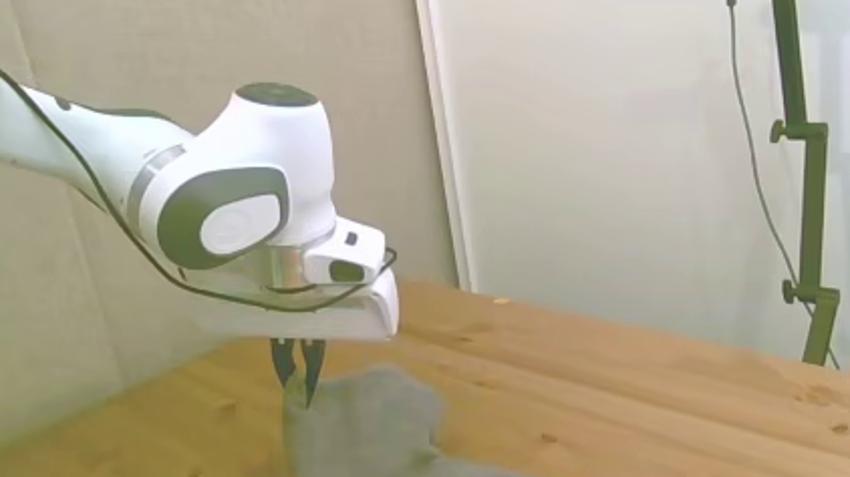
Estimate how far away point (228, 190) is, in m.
0.609
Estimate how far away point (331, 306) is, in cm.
75.5
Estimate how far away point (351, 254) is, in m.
0.722
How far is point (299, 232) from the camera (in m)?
0.695
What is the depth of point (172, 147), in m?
0.633
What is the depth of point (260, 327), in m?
0.767
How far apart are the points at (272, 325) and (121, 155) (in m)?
0.220
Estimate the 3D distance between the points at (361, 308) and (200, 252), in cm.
18.9
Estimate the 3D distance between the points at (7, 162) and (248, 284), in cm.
23.0
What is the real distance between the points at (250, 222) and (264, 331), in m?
0.181
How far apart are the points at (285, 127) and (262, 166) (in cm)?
3.6
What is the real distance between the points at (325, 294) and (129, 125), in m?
0.230
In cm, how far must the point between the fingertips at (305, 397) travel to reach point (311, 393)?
2.2
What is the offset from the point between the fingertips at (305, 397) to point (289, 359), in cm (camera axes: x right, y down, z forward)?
-0.7, -4.9, -3.8
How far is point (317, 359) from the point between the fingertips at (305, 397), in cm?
6.6
